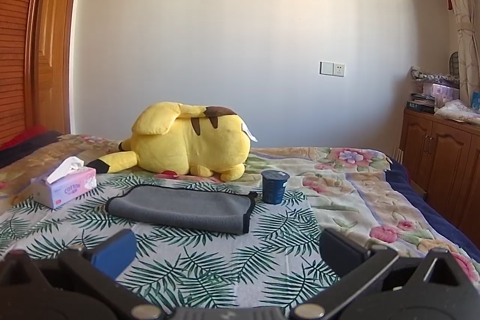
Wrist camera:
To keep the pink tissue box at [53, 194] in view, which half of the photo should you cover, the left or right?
right
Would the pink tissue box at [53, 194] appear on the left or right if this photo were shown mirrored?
right
